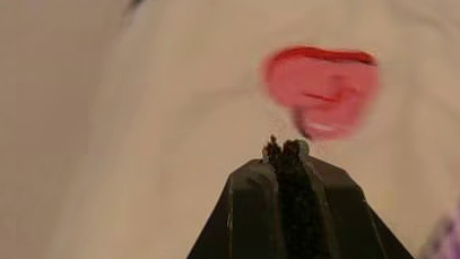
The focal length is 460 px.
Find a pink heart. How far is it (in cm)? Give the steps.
Location: (321, 91)
Endpoints: (268, 93), (376, 93)
Apparent size = 376 - 268 = 108 px
True size ≈ 6.3 cm
Distance = focal length * true size / apparent size = 460 * 6.3 / 108 = 26.8 cm
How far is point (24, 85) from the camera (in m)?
0.371
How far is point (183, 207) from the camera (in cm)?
24.2
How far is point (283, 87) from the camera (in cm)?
27.4
